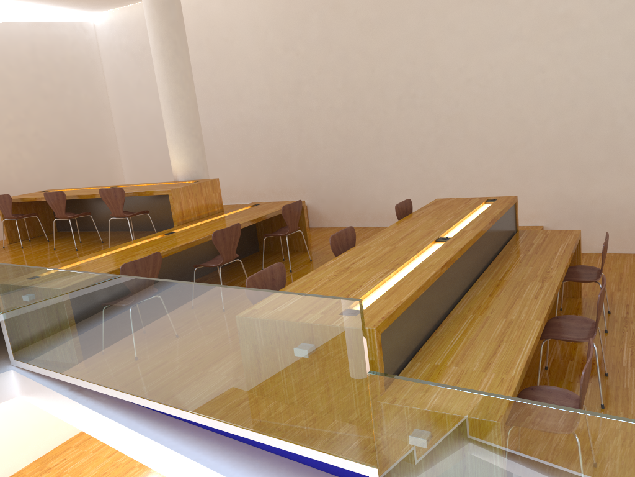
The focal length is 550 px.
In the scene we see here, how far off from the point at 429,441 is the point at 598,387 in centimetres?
176

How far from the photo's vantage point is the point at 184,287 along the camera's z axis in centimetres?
284

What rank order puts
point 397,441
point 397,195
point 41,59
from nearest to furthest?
point 397,441 → point 397,195 → point 41,59

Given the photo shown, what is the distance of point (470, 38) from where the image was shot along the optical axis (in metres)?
6.22

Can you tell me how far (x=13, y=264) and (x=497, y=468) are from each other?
3.40 m

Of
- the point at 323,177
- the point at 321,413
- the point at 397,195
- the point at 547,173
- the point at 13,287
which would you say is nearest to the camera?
the point at 321,413

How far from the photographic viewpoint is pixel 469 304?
3.38 metres

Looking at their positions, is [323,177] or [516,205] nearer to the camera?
[516,205]

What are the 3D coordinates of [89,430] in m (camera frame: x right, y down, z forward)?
(-1.53, 1.29, 3.70)

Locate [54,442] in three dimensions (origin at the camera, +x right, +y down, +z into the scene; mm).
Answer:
(-4058, 3148, 8498)

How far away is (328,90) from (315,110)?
1.09 ft

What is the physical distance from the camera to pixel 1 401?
409 cm

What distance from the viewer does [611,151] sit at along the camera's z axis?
5.80m

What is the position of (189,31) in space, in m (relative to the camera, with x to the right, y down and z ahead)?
(-1.90, -3.06, 8.14)

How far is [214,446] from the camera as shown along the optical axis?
3198 mm

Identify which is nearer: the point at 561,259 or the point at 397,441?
the point at 397,441

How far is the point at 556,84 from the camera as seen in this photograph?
5906 millimetres

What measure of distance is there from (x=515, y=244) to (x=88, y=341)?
11.0 ft

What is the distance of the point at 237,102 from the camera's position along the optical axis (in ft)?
26.4

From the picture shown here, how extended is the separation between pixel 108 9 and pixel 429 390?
8739mm

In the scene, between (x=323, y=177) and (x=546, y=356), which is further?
(x=323, y=177)

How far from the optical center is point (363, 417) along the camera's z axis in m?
2.37

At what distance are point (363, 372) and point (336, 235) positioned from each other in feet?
5.71
